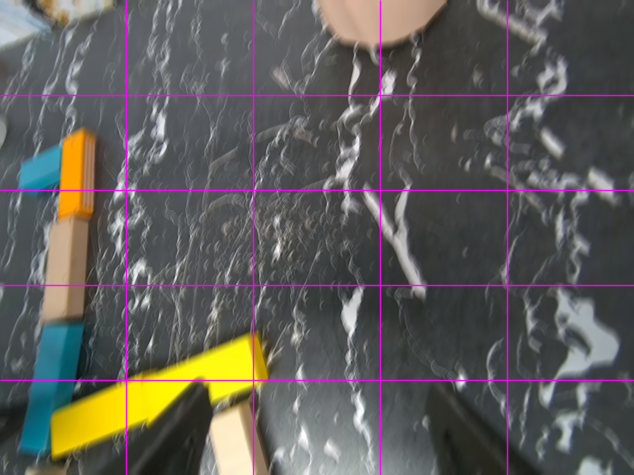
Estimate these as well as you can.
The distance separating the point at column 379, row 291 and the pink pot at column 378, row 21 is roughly 17.8 cm.
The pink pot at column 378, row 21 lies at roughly 19.0 cm from the camera.
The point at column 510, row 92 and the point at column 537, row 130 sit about 3.2 cm from each other.
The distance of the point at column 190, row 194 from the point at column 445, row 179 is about 21.0 cm.
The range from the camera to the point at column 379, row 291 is 17.6 cm.
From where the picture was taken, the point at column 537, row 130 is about 17.2 cm away.
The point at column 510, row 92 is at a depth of 18.2 cm.
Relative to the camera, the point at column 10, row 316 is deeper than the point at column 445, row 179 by 8.9 cm.
